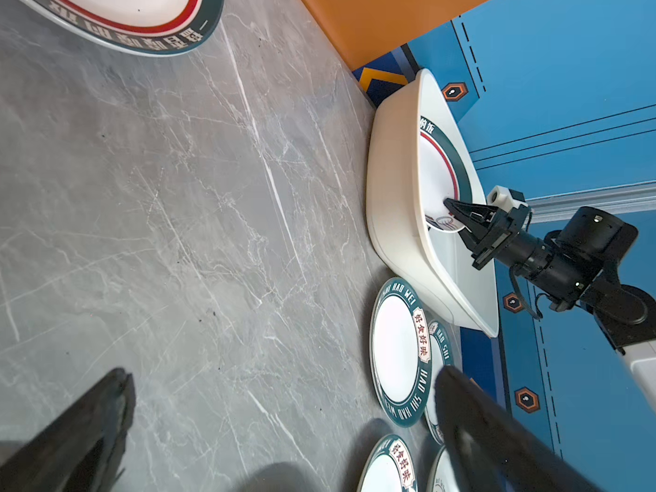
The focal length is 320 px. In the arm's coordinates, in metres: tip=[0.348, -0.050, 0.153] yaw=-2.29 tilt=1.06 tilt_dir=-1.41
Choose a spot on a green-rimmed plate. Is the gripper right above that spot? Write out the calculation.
Green-rimmed plate: at (387, 475)
Going straight down, the gripper lands at: (97, 347)
Offset right in the image: about 0.352 m
Offset up in the image: about -0.173 m
Image right, in the arm's axes = (cos(yaw), sin(yaw)) = (cos(-2.29), sin(-2.29)) = (-0.659, -0.752)
Image up, in the arm's axes = (-sin(yaw), cos(yaw)) = (0.752, -0.659)
Move = offset right * image right + offset up * image up = 0.352 * (-0.659, -0.752) + (-0.173) * (0.752, -0.659) = (-0.362, -0.151) m
Goal = tip + move = (0.348, -0.050) + (-0.362, -0.151) = (-0.014, -0.201) m
Distance to move = sqrt((-0.362)^2 + (-0.151)^2) = 0.392 m
Lined up (within 0.02 m)? 0.392 >= 0.02, so no
